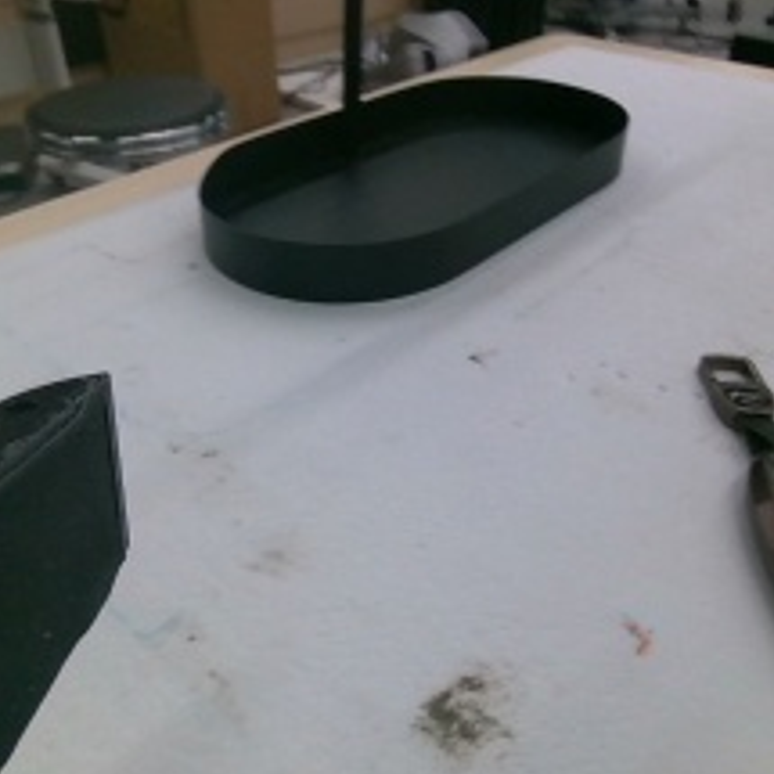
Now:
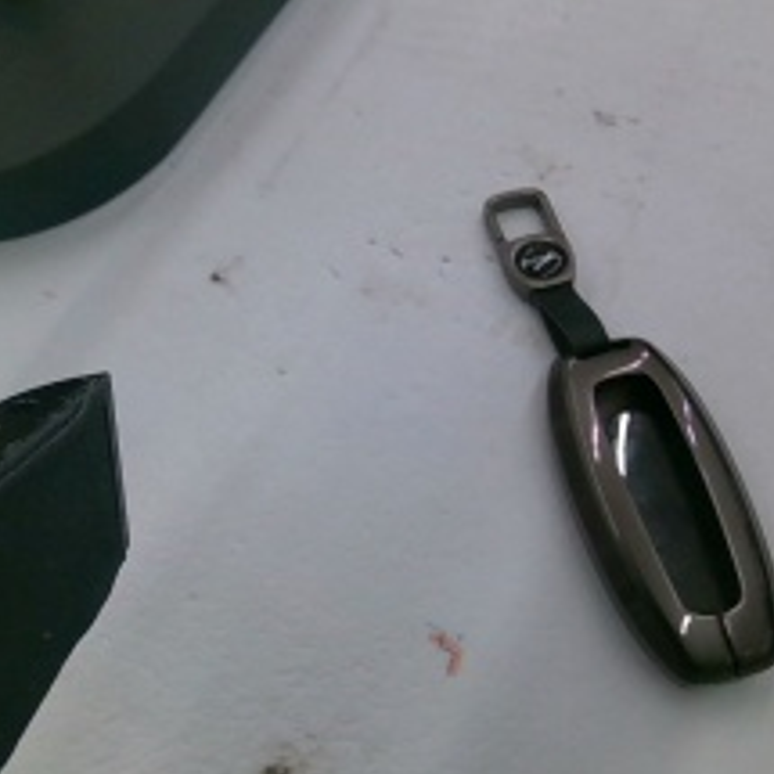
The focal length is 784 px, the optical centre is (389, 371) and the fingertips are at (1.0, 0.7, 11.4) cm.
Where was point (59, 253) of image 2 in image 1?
[353, 318]
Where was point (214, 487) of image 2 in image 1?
[450, 482]
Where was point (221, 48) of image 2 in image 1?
[506, 226]
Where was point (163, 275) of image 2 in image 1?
[432, 348]
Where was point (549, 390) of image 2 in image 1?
[747, 482]
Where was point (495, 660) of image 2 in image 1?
[680, 655]
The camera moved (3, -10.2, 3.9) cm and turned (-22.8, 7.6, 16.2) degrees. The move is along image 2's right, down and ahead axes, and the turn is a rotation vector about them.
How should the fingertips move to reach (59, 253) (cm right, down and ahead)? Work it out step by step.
Same point in image 1: (353, 318)
Lens distortion: small
With the camera's turn undone = (353, 318) rotated by (22.8, -7.6, -16.2) degrees = (174, 8)
Disparity in y = 8 − 253 = -245 px
Pixels from centre = 8 − 371 = -363 px
Depth = (focal length × move down − pixels from centre × move ahead) / disparity = (784 × (-10.2) − (-363) × 3.9) / (-245) = (-7996.8 − (-1415.7)) / (-245) = -6581.1 / (-245) = 26.9 cm
Right of the camera = (x − centre x) × depth / focal length = (59 − 389) × 26.9 / 784 = -11.3 cm
Down from the camera = (y − centre y) × depth / focal length = (253 − 371) × 26.9 / 784 = -4.0 cm
From the fingertips = (right, down, depth) − fingertips = (-11.3, -4.0, 26.9) − (1.0, 0.7, 11.4) = (-12.3, -4.7, 15.5) cm
Between the fingers? no
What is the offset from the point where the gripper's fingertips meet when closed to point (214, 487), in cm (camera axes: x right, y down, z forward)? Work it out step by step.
Same point in image 1: (450, 482)
Lens distortion: small
With the camera's turn undone = (450, 482) rotated by (22.8, -7.6, -16.2) degrees = (330, 161)
Disparity in y = 161 − 487 = -326 px
Pixels from centre = 161 − 371 = -210 px
Depth = (focal length × move down − pixels from centre × move ahead) / disparity = (784 × (-10.2) − (-210) × 3.9) / (-326) = (-7996.8 − (-819)) / (-326) = -7177.8 / (-326) = 22.0 cm
Right of the camera = (x − centre x) × depth / focal length = (214 − 389) × 22.0 / 784 = -4.9 cm
Down from the camera = (y − centre y) × depth / focal length = (487 − 371) × 22.0 / 784 = 3.3 cm
From the fingertips = (right, down, depth) − fingertips = (-4.9, 3.3, 22.0) − (1.0, 0.7, 11.4) = (-5.9, 2.6, 10.6) cm
Between the fingers? no
